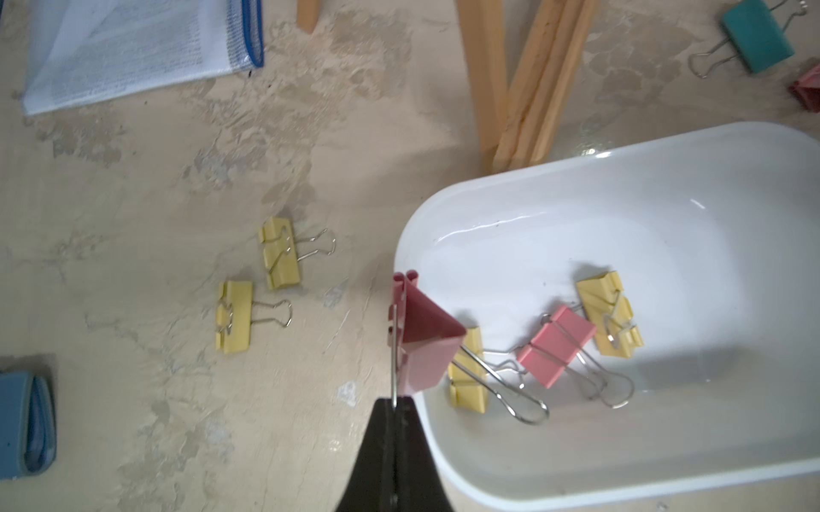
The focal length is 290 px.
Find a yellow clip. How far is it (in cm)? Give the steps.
Pixel: (607, 308)
Edges: (594, 323), (632, 310)
Span in the image = √((632 - 594)² + (323 - 310)²) = 40 px
Physical span ≈ 2.8 cm
Distance from the camera = focal length × physical span / span in the image = 290 × 2.8 / 40 = 20.3 cm
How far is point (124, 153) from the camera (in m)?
0.255
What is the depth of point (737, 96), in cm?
21.7
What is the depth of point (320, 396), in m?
0.219
